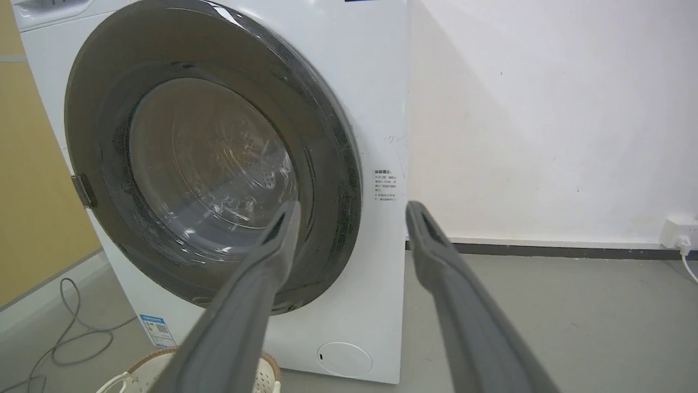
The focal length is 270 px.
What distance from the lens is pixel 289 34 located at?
1.044 ft

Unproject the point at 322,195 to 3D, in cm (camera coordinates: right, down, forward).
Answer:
(-3.4, 0.2, 36.0)

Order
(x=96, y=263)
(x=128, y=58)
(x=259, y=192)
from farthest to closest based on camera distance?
(x=96, y=263) → (x=259, y=192) → (x=128, y=58)

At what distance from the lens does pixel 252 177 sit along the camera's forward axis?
0.453m

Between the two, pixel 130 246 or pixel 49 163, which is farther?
pixel 49 163

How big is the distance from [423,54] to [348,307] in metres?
0.678

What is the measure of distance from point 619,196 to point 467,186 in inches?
18.46

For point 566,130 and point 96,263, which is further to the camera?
point 96,263

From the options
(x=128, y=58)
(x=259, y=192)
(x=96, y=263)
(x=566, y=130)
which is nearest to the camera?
(x=128, y=58)

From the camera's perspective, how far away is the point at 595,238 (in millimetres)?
872

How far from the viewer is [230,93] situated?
366mm

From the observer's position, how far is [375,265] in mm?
428

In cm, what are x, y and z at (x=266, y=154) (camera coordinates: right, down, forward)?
(-12.7, -6.3, 42.1)

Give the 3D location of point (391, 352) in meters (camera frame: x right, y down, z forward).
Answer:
(0.084, 0.301, 0.505)

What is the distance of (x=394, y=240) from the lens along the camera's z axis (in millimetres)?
402

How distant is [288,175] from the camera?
1.403 feet

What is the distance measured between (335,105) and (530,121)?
71.5cm

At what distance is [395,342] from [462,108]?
64.9 cm

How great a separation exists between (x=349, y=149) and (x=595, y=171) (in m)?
0.889

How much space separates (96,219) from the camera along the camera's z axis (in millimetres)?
500

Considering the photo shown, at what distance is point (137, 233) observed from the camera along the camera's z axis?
0.469 meters

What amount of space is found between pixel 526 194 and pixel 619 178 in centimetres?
27.1
